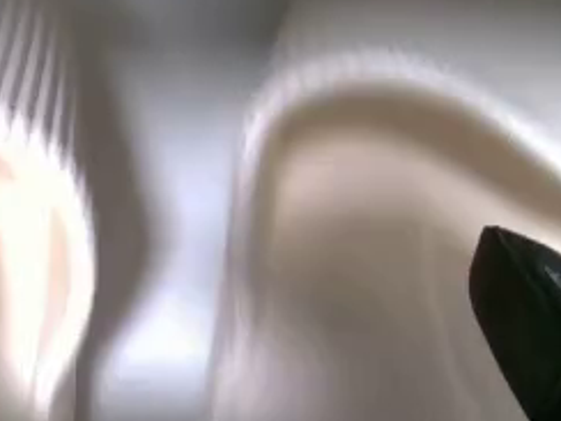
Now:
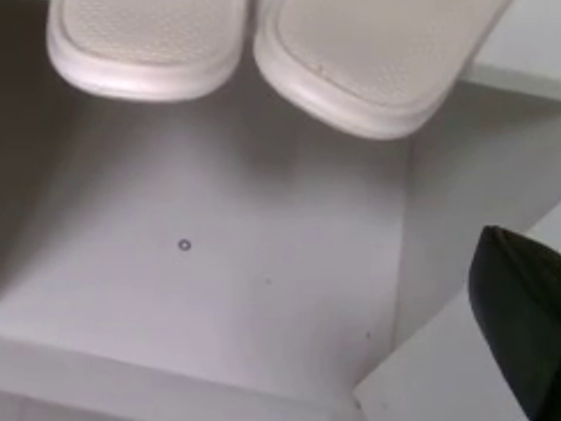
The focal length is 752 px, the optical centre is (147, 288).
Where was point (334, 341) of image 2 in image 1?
out of view
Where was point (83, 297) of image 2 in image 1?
out of view
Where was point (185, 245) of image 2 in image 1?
out of view
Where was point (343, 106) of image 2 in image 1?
out of view
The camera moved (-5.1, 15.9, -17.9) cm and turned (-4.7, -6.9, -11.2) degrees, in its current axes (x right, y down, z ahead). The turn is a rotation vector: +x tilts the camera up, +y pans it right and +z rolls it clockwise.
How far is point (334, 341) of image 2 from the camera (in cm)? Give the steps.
In image 1: out of view, so can't triangulate
Depth ~ 41.4 cm
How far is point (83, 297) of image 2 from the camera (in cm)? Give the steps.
In image 1: out of view, so can't triangulate
Depth ~ 41.0 cm
